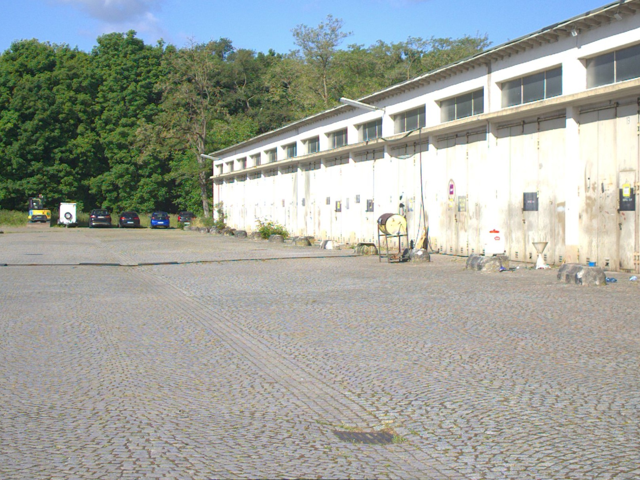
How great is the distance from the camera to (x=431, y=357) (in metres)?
14.3

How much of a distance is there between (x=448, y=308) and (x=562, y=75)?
48.4ft

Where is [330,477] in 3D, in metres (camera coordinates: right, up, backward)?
(0.06, -1.39, -8.07)

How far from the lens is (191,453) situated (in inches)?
340

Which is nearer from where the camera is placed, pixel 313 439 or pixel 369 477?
pixel 369 477

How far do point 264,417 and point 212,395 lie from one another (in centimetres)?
131

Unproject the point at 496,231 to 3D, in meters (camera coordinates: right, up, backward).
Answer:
(4.96, 0.23, -38.63)

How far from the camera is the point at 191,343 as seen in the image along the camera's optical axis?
51.7ft

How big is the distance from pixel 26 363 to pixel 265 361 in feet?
8.21

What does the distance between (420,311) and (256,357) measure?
219 inches

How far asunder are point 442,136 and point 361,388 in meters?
32.0

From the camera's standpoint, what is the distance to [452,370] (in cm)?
1313

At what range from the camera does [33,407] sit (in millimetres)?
10381

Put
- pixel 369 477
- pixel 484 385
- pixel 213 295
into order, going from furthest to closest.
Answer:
pixel 213 295 → pixel 484 385 → pixel 369 477

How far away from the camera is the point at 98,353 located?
47.4 feet

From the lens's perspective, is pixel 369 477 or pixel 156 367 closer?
pixel 369 477

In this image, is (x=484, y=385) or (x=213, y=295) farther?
(x=213, y=295)

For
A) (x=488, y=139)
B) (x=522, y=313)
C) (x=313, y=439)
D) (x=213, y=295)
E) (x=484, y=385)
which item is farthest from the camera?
(x=488, y=139)

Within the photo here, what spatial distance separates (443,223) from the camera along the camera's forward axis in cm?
4348

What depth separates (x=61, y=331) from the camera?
667 inches

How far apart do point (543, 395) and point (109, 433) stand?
3918 mm

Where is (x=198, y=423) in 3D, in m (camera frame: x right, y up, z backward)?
(-0.87, -1.31, -9.85)

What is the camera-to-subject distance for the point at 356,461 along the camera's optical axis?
8707 millimetres
